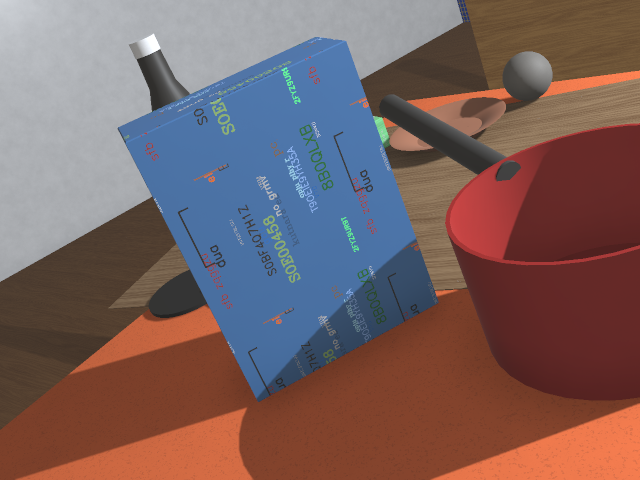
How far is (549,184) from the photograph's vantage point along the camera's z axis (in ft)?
1.724

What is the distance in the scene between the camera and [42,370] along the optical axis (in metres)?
2.570

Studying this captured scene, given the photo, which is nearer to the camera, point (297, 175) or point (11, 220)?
point (297, 175)

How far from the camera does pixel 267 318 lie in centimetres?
51.7

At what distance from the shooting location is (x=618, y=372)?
40.1 centimetres

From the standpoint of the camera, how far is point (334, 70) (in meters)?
0.480

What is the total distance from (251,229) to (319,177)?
0.191ft

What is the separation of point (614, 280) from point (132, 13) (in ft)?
12.180

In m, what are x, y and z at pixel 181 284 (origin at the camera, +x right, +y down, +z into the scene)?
(-0.144, 0.046, 0.763)

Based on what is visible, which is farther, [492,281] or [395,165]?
[395,165]

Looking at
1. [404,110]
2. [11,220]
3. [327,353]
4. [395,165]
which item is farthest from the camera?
[11,220]

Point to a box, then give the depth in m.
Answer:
[285,211], 0.498 m

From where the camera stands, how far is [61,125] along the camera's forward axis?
3638 mm

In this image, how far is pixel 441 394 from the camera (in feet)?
1.546

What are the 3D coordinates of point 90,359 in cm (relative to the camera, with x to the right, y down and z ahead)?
(-21.9, 11.4, 69.9)

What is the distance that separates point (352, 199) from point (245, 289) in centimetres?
9.7

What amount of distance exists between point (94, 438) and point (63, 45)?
11.063 ft

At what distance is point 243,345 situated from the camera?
20.37 inches
